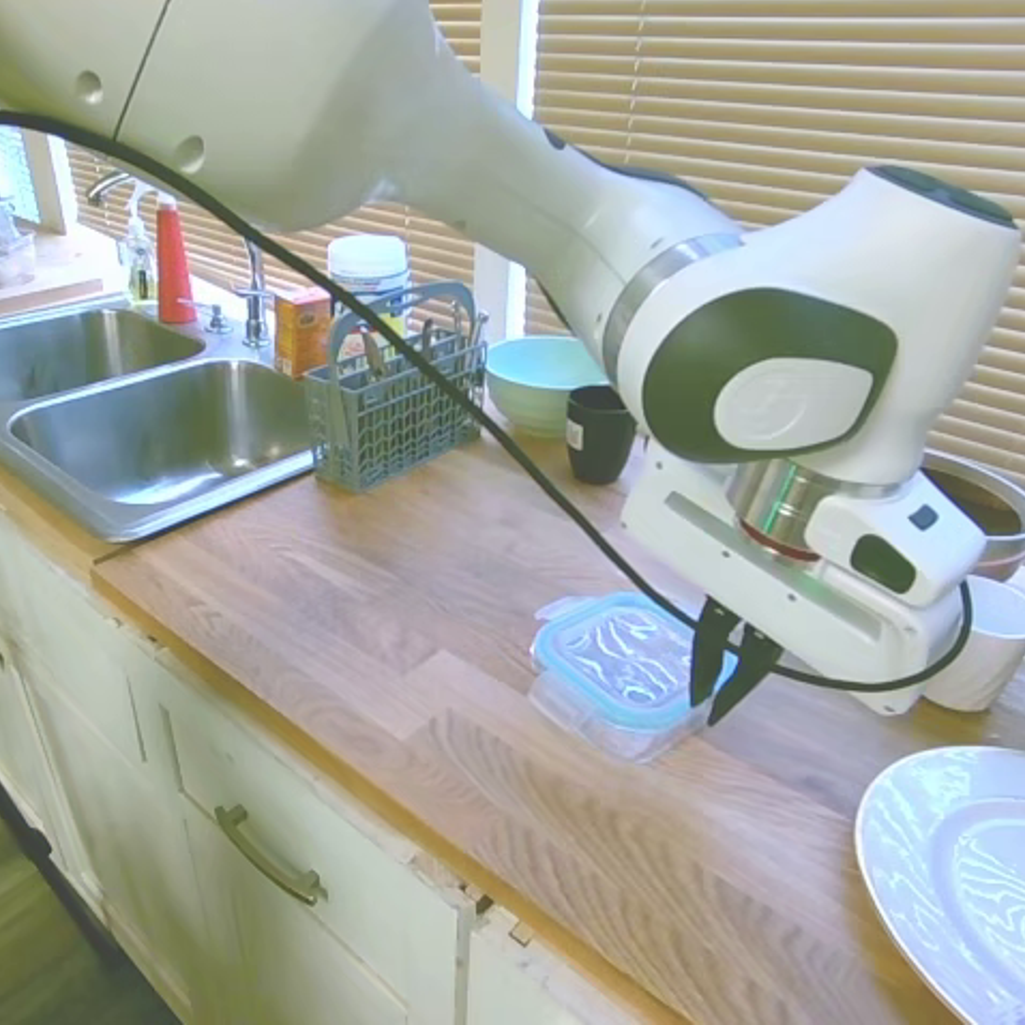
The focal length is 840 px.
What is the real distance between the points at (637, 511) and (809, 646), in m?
0.13
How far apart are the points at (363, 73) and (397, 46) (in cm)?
1.7
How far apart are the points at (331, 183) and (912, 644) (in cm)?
35.3
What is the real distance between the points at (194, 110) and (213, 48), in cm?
1.8
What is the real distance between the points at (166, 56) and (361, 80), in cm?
5.6
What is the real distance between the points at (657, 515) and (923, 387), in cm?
18.2
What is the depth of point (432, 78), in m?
0.29
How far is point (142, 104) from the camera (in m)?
0.24
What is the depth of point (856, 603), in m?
0.45
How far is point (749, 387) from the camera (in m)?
0.34
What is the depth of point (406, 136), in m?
0.29
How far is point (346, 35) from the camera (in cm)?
24.4
